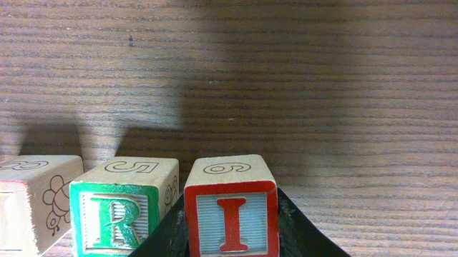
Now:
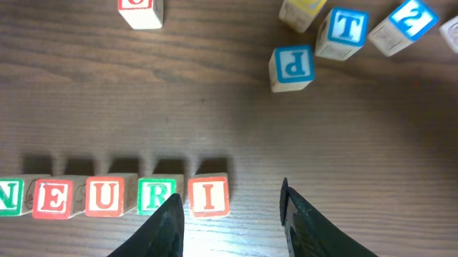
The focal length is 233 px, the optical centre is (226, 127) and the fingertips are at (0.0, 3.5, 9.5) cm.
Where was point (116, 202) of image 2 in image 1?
[16, 233]
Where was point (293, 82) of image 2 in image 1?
out of view
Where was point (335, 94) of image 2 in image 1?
out of view
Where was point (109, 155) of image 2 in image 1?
[15, 120]
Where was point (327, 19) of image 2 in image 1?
out of view
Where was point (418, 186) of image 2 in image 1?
out of view
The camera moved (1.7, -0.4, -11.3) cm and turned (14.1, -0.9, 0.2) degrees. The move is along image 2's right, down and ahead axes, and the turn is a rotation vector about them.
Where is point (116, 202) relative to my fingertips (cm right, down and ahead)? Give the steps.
Match in image 1: (16, 233)
Lens distortion: small
With the camera's turn undone = (16, 233) rotated by (-14.1, 0.9, -0.2) degrees = (-10, 311)
Disparity in x = -10 − 116 = -126 px
Pixels from centre = -10 − 226 = -236 px
Depth = (focal length × move right − pixels from centre × move ahead) ÷ disparity = (233 × 1.7 − (-236) × (-11.3)) ÷ (-126) = (396.1 − 2666.8) ÷ (-126) = -2270.7 ÷ (-126) = 18.0 cm
Right of the camera = (x − centre x) × depth ÷ focal length = (116 − 226) × 18.0 ÷ 233 = -8.5 cm
Down from the camera = (y − centre y) × depth ÷ focal length = (202 − 127) × 18.0 ÷ 233 = 5.8 cm
From the fingertips = (right, down, depth) − fingertips = (-8.5, 5.8, 18.0) − (0.0, 3.5, 9.5) = (-8.5, 2.3, 8.5) cm
Between the fingers? no
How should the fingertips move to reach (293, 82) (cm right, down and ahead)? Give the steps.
Match in image 1: out of view, so can't triangulate
Depth ≈ 18.4 cm
Right of the camera = (x − centre x) × depth ÷ focal length = (293 − 226) × 18.4 ÷ 233 = 5.3 cm
Down from the camera = (y − centre y) × depth ÷ focal length = (82 − 127) × 18.4 ÷ 233 = -3.6 cm
From the fingertips = (right, down, depth) − fingertips = (5.3, -3.6, 18.4) − (0.0, 3.5, 9.5) = (5.3, -7.1, 8.9) cm
Between the fingers? no
